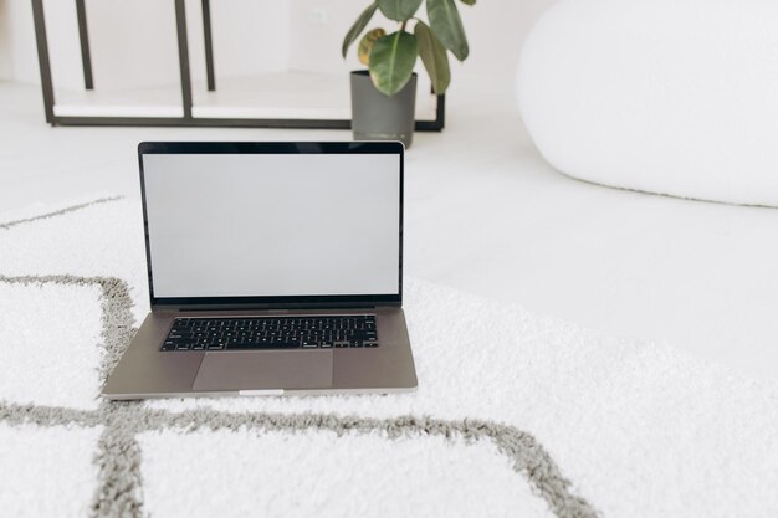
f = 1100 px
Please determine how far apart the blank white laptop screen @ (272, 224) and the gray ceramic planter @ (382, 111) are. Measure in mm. About 1313 millimetres.
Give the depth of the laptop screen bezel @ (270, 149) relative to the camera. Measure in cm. About 141.6 centimetres.
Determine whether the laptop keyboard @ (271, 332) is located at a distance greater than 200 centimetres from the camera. No.
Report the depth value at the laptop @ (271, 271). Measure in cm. About 144.1 centimetres.
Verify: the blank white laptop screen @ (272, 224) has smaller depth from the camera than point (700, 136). Yes.
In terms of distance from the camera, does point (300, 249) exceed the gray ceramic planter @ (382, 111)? No.
